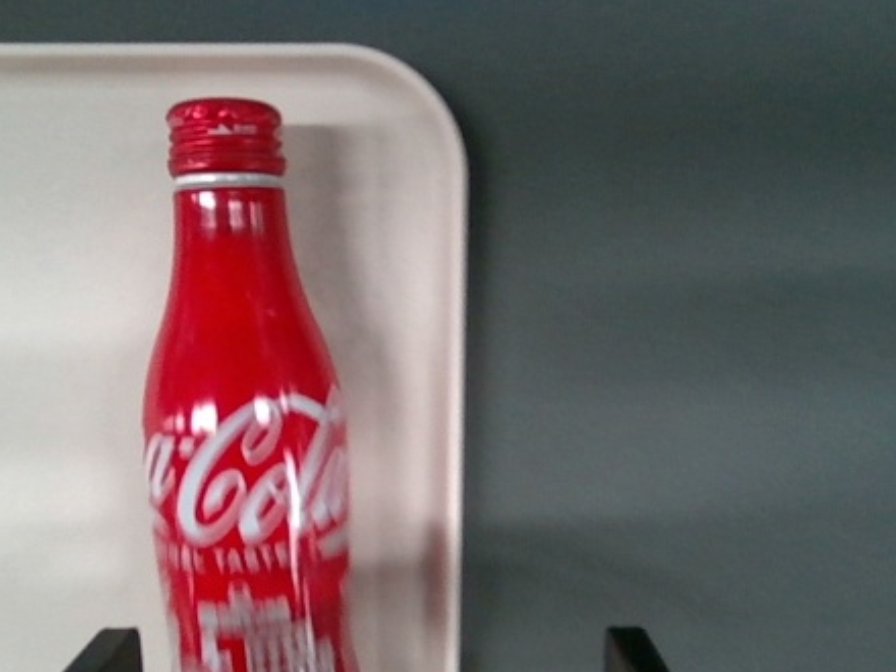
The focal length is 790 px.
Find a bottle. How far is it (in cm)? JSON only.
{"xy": [245, 418], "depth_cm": 18.9}
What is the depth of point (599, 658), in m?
0.251
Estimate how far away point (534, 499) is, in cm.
24.4
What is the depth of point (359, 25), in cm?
22.3
